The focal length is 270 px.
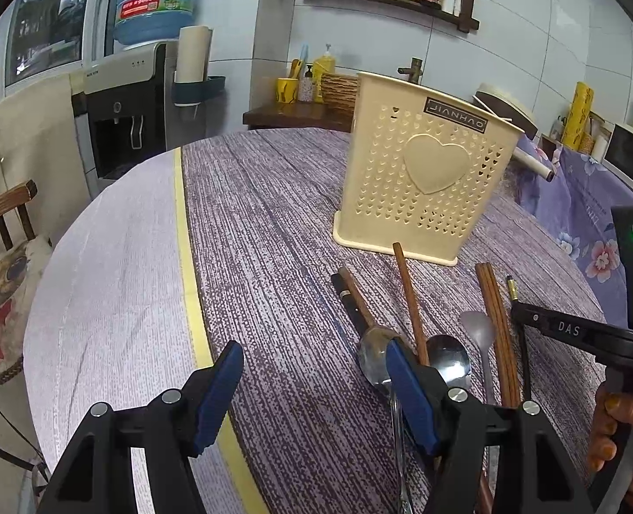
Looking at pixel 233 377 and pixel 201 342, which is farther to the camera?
pixel 201 342

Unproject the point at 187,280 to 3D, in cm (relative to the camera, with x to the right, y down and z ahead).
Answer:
(-9.9, 1.7, 18.9)

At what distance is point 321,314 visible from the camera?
184 mm

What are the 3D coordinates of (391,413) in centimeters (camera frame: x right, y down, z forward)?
(4.4, 9.0, 13.3)

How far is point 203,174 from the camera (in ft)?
1.070

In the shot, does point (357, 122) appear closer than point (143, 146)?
Yes

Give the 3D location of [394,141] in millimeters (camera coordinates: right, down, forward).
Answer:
(57, -85, 181)

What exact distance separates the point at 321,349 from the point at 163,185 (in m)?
0.284

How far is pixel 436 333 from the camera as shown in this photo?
183mm

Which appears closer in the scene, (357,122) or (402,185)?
(357,122)

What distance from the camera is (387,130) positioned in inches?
6.93

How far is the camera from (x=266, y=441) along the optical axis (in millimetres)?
114

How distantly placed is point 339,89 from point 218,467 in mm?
869

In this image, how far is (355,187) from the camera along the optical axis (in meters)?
0.213

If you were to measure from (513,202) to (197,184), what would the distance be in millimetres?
595

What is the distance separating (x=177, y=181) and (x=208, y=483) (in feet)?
1.073

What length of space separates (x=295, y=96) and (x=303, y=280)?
3.224ft

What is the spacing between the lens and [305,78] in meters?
0.895

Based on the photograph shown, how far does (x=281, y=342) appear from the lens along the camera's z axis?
0.535 feet

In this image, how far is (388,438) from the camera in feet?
0.397

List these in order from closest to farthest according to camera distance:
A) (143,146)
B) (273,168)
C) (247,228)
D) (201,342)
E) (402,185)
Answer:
(201,342) < (402,185) < (247,228) < (273,168) < (143,146)

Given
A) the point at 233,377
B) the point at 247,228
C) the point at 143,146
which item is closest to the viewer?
the point at 233,377

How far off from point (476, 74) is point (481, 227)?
3.388ft
